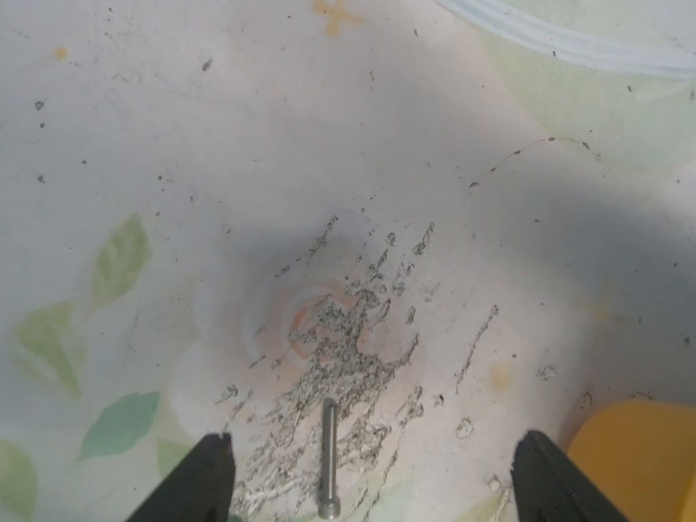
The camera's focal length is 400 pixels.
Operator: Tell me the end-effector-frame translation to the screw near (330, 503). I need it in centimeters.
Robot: left by 1.5 centimeters, then down by 7.5 centimeters, then forward by 2.8 centimeters
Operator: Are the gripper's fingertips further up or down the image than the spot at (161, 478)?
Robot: up
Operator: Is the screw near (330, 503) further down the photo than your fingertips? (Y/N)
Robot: Y
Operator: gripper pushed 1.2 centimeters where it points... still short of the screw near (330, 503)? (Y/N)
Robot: Y
